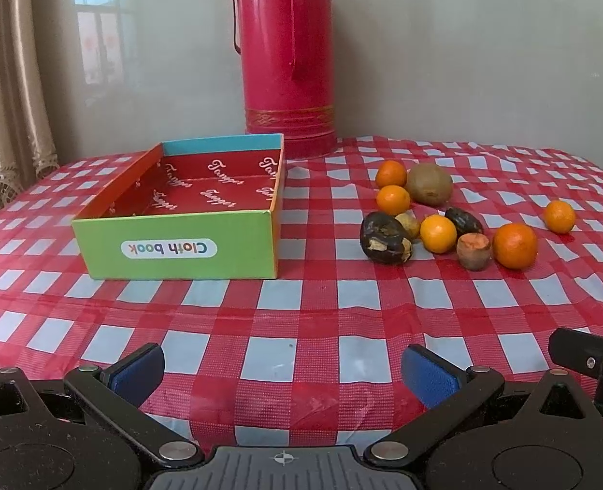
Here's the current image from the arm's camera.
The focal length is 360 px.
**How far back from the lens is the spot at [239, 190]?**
The spot at [239, 190] is at a depth of 42.2 cm.

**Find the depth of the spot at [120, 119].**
The distance from the camera to the spot at [120, 119] comes out to 64.1 cm.

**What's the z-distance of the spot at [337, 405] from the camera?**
Seen from the camera, the spot at [337, 405] lies at a depth of 17.5 cm.

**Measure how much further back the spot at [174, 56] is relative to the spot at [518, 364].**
Subtracting the depth of the spot at [518, 364] from that of the spot at [174, 56] gives 39.8 cm.

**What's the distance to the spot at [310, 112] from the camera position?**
Measured from the camera, the spot at [310, 112] is 49.8 cm away.

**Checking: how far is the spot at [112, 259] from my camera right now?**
Along the camera's viewing axis, the spot at [112, 259] is 25.8 cm out.

